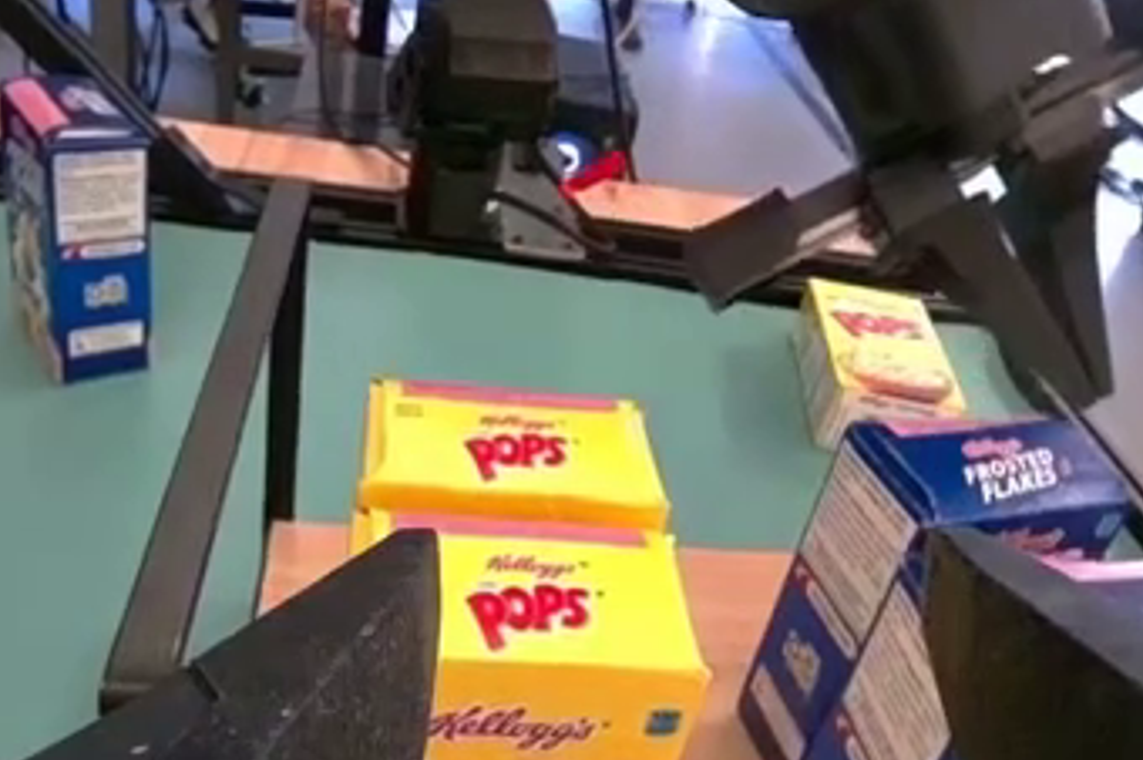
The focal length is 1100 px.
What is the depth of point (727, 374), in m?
0.634
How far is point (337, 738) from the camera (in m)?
0.077
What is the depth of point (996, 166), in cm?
32.2
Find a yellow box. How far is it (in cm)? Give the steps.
Position in the image: (519, 455)
Opposite edges: (367, 443), (652, 464)
Apparent size = √((652 - 367)² + (464 - 443)²) = 286 px
True size ≈ 6.7 cm
Depth = focal length × true size / apparent size = 1100 × 6.7 / 286 = 25.8 cm
